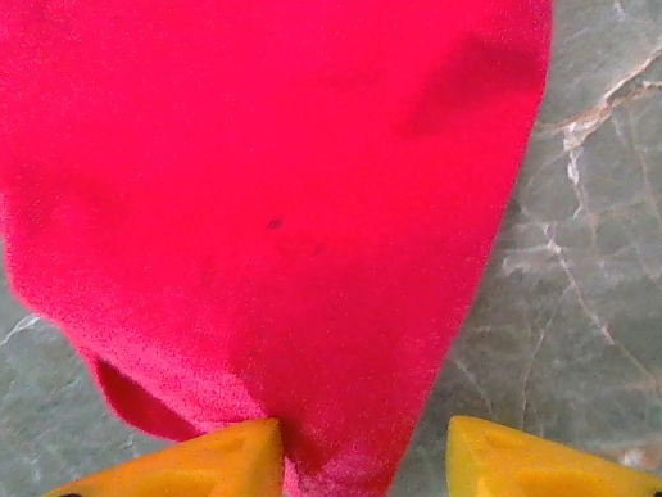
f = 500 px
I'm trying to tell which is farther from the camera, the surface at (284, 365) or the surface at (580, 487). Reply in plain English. The farther one is the surface at (284, 365).
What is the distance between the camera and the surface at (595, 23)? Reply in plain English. The camera is 0.084 m from the surface at (595, 23).
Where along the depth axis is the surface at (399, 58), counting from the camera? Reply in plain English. It's about 0.087 m away.
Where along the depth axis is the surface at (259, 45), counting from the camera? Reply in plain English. 0.091 m from the camera.
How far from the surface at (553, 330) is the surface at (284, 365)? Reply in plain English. They're about 0.052 m apart.
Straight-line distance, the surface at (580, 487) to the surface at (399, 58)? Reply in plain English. 0.073 m or so.
